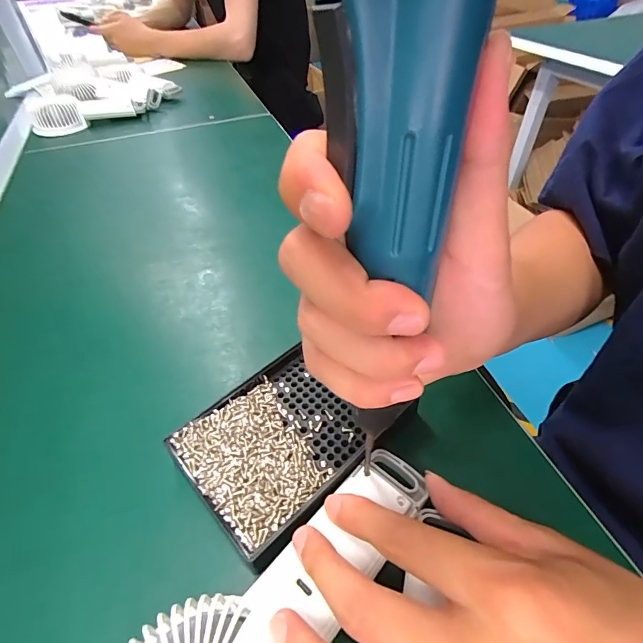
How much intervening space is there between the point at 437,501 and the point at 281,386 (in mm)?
119

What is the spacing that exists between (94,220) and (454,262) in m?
0.459

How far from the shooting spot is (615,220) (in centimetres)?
26.3

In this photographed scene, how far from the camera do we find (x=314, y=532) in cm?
17.4

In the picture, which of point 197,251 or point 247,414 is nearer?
point 247,414

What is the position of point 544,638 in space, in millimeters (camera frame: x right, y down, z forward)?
(68, 97, 117)

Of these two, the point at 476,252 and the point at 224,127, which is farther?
the point at 224,127

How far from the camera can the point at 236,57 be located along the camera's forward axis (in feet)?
2.972

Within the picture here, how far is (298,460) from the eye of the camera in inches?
8.80

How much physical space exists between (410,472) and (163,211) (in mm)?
404

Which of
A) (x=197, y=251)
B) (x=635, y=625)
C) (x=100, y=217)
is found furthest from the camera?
(x=100, y=217)

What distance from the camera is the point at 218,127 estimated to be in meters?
0.638

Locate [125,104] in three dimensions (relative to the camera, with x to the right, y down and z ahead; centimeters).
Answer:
(-32.9, -36.5, 64.4)

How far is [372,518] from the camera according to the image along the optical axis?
0.169 m

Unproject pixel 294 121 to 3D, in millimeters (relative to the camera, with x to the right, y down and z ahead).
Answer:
(-93, -695, 1334)

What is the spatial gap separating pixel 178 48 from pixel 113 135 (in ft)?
1.413

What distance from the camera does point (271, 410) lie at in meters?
0.249

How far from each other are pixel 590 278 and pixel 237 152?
498 millimetres

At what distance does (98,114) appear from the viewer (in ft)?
2.076

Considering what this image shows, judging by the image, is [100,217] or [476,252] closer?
[476,252]

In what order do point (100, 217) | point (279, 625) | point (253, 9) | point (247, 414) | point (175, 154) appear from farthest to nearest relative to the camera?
point (253, 9), point (175, 154), point (100, 217), point (247, 414), point (279, 625)

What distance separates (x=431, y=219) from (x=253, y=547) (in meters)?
0.175

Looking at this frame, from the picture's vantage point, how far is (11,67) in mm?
1508
